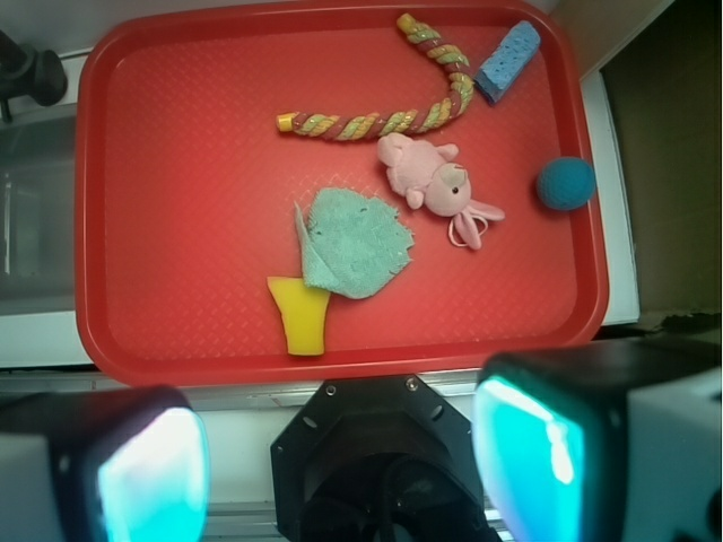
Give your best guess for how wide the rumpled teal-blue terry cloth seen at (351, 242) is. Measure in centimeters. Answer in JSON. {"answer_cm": 8.8}
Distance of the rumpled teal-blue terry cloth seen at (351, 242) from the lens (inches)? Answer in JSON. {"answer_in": 10.8}
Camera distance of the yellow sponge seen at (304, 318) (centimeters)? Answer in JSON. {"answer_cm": 25.9}
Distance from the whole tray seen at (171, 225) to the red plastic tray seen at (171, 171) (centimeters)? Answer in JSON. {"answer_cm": 4.4}
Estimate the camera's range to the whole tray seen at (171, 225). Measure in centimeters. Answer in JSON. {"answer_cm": 28.6}
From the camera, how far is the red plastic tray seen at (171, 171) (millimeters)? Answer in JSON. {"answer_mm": 289}
